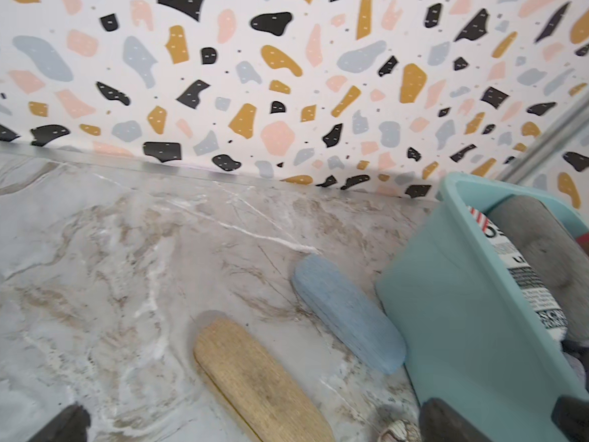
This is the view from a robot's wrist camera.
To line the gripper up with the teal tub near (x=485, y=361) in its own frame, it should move 21.7 centimetres to the right and 15.5 centimetres down.
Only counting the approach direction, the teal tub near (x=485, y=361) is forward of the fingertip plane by 16.3 centimetres.
